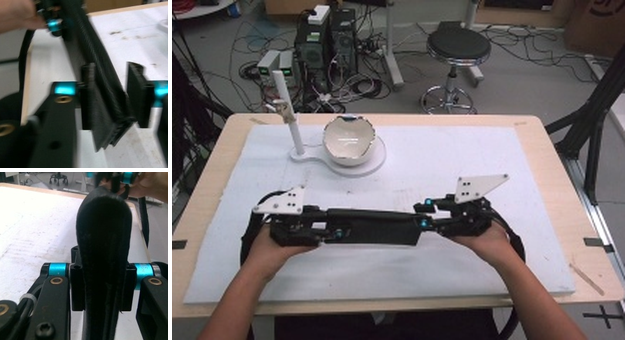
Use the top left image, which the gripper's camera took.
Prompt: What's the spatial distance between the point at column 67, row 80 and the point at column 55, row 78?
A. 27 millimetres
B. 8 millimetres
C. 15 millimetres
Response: A

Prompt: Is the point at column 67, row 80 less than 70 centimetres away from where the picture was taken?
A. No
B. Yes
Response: B

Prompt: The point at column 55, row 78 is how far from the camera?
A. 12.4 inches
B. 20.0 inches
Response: A

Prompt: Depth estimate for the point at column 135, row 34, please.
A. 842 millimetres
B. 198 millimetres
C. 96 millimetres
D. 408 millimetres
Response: D

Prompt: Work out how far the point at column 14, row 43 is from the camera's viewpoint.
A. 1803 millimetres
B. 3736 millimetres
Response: A

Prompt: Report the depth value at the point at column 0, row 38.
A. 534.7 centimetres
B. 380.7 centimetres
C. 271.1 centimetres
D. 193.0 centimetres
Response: D

